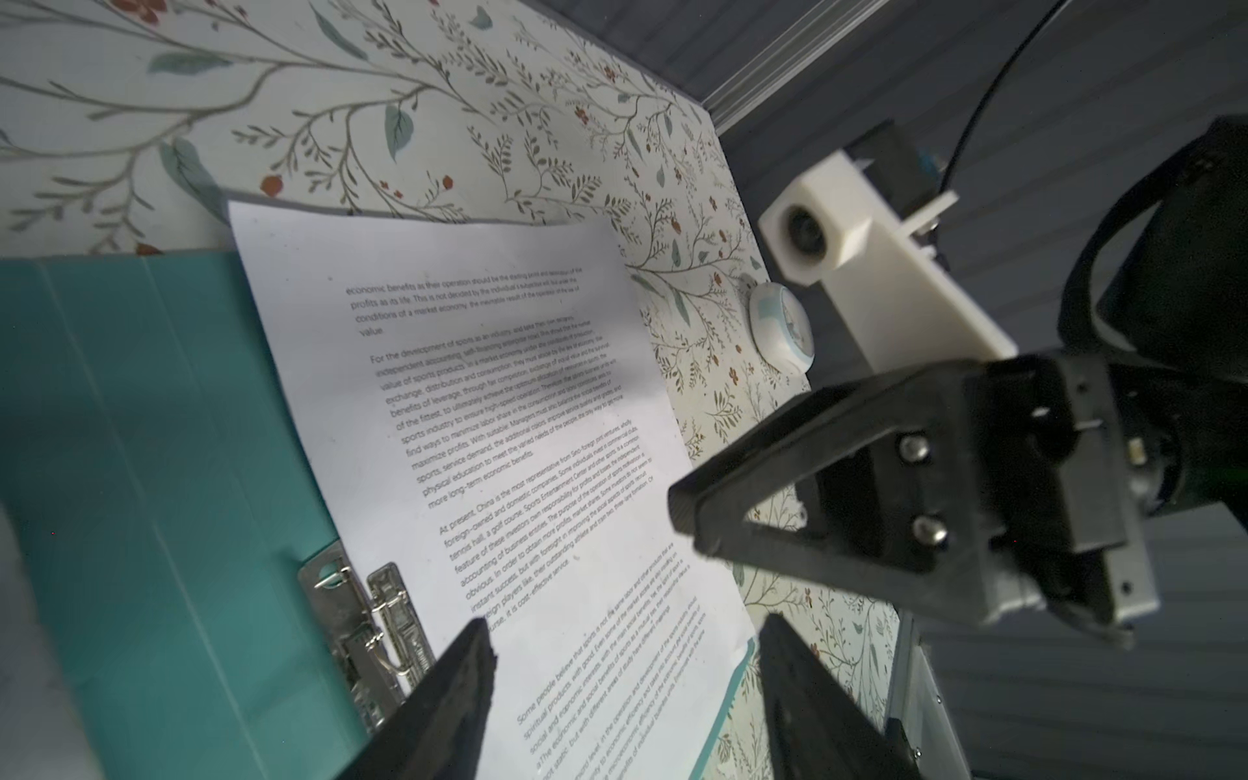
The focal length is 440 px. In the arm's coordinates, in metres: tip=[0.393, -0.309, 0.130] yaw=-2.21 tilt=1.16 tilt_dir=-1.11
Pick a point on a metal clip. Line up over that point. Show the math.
Metal clip: pixel (374, 635)
Spot straight below the gripper: (404, 644)
Offset right in the image ≈ -0.012 m
Offset up in the image ≈ 0.002 m
Image right, in the arm's axes = (cos(yaw), sin(yaw)) = (cos(-2.21), sin(-2.21)) = (-0.597, -0.803)
Image up, in the arm's axes = (-sin(yaw), cos(yaw)) = (0.803, -0.597)
Move = offset right × image right + offset up × image up = -0.012 × (-0.597, -0.803) + 0.002 × (0.803, -0.597) = (0.009, 0.008) m
Target = tip + move = (0.393, -0.309) + (0.009, 0.008) = (0.402, -0.301) m
Distance to move = √(0.009² + 0.008²) = 0.012 m
Lined up already (within 0.02 m)? 0.012 < 0.02, so yes
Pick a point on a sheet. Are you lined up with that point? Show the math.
Sheet: pixel (461, 348)
Spot straight below the gripper: (404, 644)
Offset right in the image ≈ -0.001 m
Offset up in the image ≈ 0.120 m
Image right, in the arm's axes = (cos(yaw), sin(yaw)) = (cos(-2.21), sin(-2.21)) = (-0.597, -0.803)
Image up, in the arm's axes = (-sin(yaw), cos(yaw)) = (0.803, -0.597)
Move = offset right × image right + offset up × image up = -0.001 × (-0.597, -0.803) + 0.120 × (0.803, -0.597) = (0.097, -0.071) m
Target = tip + move = (0.393, -0.309) + (0.097, -0.071) = (0.490, -0.380) m
Distance to move = √(0.097² + (-0.071)²) = 0.120 m
Lined up (within 0.02 m)? 0.120 ≥ 0.02, so no
